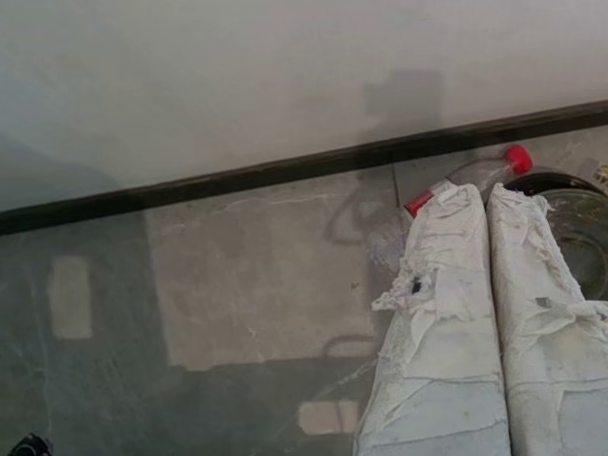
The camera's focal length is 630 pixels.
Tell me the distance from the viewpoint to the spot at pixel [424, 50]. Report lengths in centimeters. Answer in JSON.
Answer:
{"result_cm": 55.5}
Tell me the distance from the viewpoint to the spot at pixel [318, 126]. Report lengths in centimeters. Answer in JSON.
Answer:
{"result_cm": 68.4}
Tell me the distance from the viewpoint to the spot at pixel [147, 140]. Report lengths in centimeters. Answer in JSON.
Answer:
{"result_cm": 67.6}
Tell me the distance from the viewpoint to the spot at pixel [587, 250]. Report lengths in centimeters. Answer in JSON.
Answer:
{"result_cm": 60.6}
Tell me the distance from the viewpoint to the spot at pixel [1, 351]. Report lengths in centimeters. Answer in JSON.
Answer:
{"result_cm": 81.4}
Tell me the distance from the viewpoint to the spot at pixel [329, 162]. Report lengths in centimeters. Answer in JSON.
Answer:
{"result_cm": 76.4}
